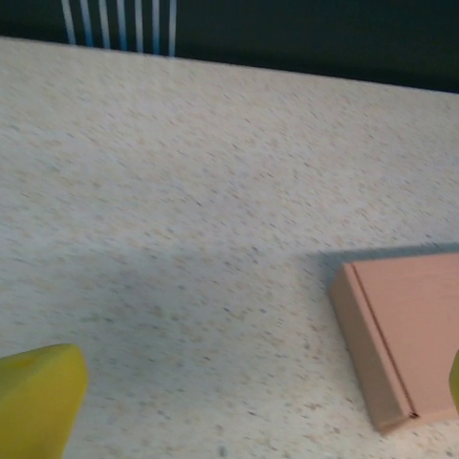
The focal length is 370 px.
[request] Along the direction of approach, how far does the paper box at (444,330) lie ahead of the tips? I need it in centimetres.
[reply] 11.8
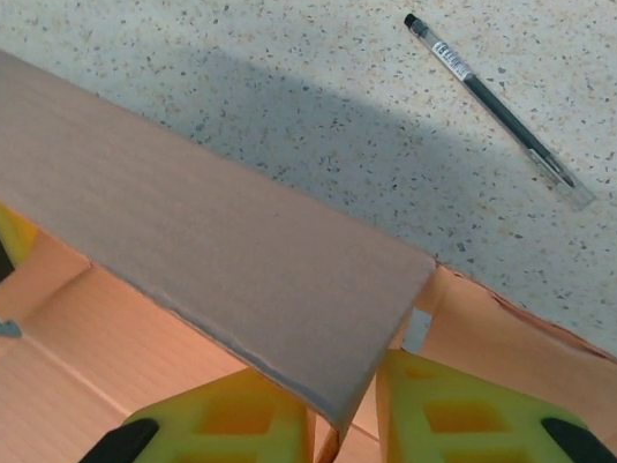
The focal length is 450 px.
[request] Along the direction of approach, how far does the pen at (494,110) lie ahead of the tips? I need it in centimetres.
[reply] 16.8
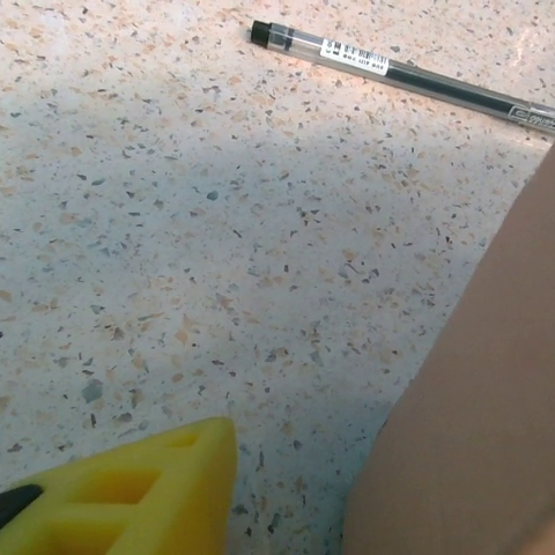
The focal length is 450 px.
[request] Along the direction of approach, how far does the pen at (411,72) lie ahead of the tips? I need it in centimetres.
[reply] 12.4
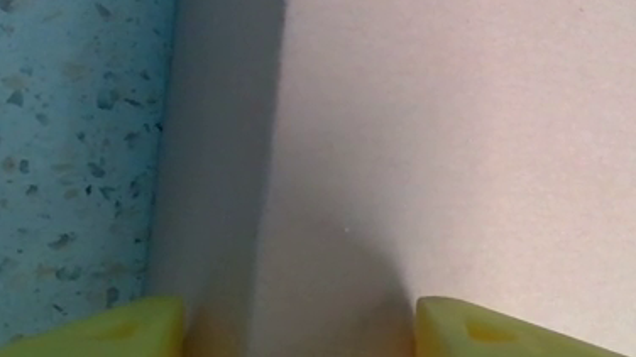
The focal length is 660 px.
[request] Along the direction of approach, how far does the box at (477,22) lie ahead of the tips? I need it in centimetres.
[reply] 2.3
